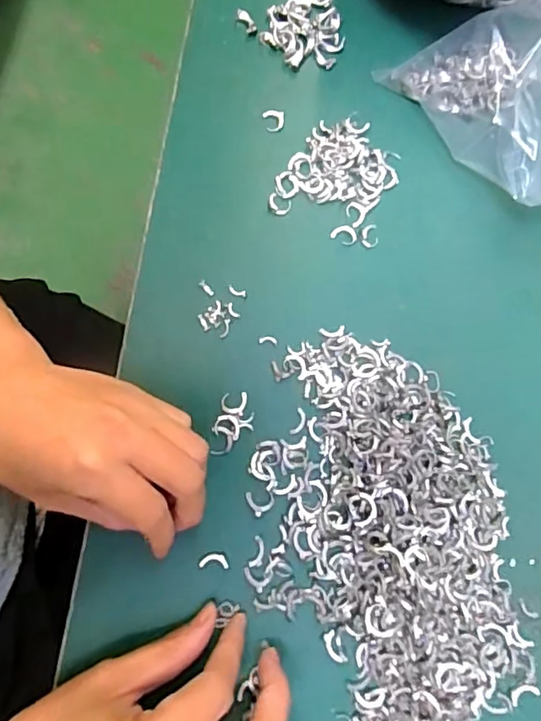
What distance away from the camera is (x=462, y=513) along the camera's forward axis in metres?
0.302

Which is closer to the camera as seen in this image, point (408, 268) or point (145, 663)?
point (145, 663)

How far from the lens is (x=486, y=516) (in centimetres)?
30.4

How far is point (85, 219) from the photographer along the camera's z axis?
1.095 m

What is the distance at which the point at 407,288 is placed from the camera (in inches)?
12.57

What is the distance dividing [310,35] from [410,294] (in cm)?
18.1

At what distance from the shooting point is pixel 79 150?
110.5cm

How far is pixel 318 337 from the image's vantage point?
12.30 inches

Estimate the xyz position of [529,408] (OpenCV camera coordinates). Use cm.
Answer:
(14.5, 2.4, 31.6)

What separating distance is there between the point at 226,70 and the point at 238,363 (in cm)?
19.1

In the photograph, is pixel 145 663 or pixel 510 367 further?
pixel 510 367

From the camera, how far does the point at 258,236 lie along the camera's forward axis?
319 mm

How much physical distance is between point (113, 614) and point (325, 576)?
0.351 ft

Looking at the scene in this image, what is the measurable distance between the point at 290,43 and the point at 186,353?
20.7 cm

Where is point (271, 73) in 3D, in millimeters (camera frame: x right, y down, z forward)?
(1, -188, 330)

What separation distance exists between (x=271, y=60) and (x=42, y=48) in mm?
1060

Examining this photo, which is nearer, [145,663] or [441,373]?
[145,663]

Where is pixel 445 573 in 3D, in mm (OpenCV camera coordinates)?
(88, 102, 299)

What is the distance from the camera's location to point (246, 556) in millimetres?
302

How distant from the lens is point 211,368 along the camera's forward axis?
0.311 metres

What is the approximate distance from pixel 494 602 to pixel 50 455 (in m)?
0.228
